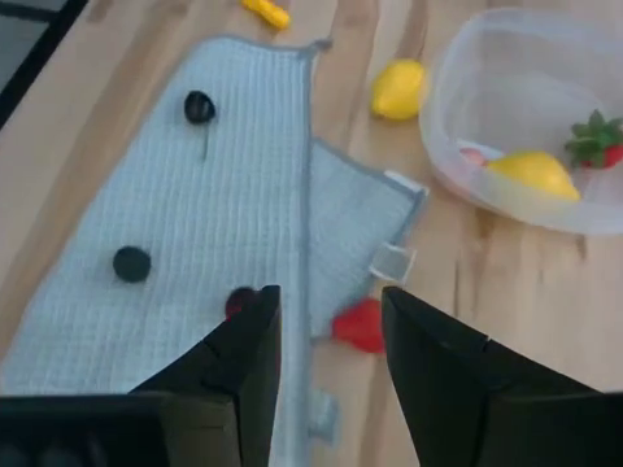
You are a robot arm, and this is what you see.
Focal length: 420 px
Q1. Which way to the strawberry from the tool tip, left or right? Answer in JSON.
A1. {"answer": "right"}

Q2. How far away along the pointing direction is the strawberry from the gripper fingertips? Report lengths in cm. Answer in JSON.
A2. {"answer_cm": 20}

